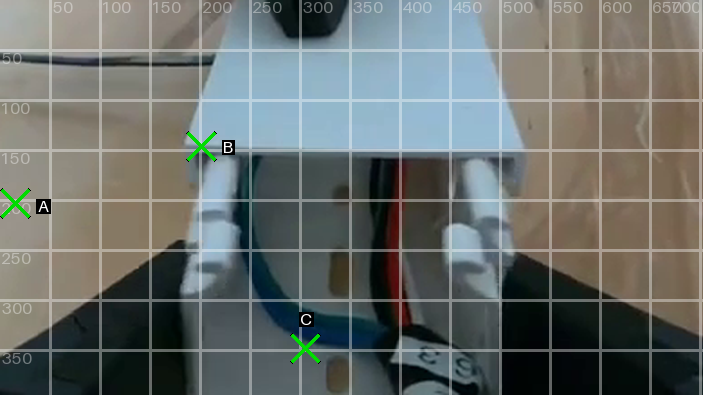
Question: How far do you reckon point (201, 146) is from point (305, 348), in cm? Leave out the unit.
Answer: 4.3

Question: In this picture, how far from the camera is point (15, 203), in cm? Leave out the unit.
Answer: 14.4

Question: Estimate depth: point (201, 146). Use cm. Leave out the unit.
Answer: 8.8

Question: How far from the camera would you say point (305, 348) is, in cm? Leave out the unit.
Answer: 10.8

